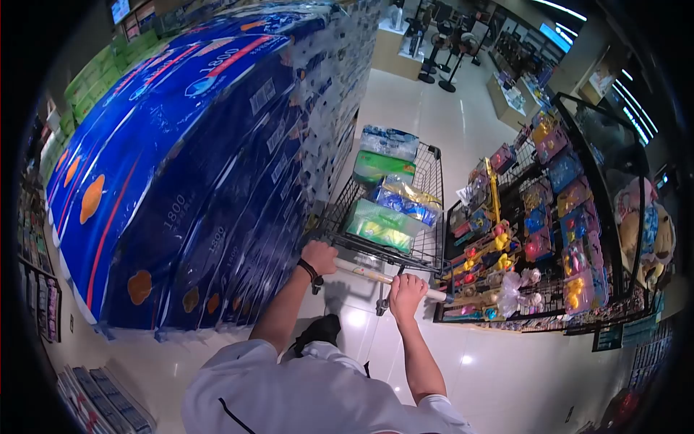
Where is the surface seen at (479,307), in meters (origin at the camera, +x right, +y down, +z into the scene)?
(0.649, 0.420, 0.979)

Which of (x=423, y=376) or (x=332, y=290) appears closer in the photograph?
(x=423, y=376)

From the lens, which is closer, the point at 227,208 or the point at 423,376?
the point at 227,208

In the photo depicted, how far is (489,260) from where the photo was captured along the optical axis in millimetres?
1040

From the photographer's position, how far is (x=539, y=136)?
2.404 ft

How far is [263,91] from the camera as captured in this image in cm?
27.9

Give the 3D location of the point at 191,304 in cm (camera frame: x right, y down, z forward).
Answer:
(-23.7, 11.2, 24.4)

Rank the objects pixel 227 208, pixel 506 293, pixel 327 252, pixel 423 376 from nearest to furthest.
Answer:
pixel 227 208 → pixel 423 376 → pixel 327 252 → pixel 506 293

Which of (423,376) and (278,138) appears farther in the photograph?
(423,376)

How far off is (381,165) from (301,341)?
25.69 inches

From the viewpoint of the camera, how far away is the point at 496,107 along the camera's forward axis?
2498mm

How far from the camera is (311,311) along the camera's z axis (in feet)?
4.67

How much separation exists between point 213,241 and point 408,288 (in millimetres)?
513

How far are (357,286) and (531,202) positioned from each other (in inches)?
47.66

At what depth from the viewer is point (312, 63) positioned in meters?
0.44

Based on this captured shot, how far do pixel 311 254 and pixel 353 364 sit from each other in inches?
14.11

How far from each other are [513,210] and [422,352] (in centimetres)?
120.4

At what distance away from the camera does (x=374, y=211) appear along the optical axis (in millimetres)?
681

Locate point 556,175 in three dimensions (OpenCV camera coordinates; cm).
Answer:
(83.2, -21.3, 61.4)

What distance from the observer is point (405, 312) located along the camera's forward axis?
0.58 meters

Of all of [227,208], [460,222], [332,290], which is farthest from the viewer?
[332,290]

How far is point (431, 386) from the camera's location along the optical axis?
0.41 meters

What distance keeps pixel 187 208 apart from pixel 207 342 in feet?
1.04
